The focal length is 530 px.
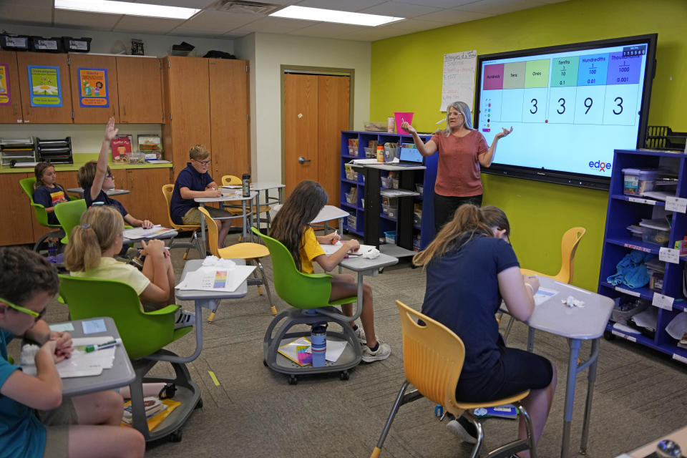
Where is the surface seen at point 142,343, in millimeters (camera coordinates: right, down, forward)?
(-912, 517, 2408)

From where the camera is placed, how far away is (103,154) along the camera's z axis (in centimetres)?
428

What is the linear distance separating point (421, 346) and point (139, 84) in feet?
20.2

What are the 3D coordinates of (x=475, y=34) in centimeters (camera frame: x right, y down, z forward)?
(140, -206, 563)

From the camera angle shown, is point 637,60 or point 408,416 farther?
point 637,60

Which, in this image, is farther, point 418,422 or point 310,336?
point 310,336

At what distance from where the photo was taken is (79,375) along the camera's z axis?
1.67 metres

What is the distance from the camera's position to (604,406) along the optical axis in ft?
9.84

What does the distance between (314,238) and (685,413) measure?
2.27 m

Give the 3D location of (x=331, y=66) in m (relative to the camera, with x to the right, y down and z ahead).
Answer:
(-0.16, -2.23, 7.30)

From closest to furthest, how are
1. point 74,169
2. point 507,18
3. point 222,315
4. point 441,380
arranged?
point 441,380 < point 222,315 < point 507,18 < point 74,169

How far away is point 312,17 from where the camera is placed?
227 inches

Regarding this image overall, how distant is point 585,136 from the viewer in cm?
434

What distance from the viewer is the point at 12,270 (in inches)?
63.7

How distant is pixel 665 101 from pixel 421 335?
309 centimetres

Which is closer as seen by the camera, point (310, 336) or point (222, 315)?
point (310, 336)

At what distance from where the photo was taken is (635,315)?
3836mm

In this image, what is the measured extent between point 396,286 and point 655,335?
221cm

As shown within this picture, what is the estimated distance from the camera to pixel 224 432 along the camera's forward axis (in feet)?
8.84

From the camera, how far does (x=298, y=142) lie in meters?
7.33

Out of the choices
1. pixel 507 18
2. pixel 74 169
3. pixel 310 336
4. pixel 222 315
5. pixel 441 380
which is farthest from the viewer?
pixel 74 169

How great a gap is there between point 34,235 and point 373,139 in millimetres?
4370

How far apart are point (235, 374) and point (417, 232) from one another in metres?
3.25
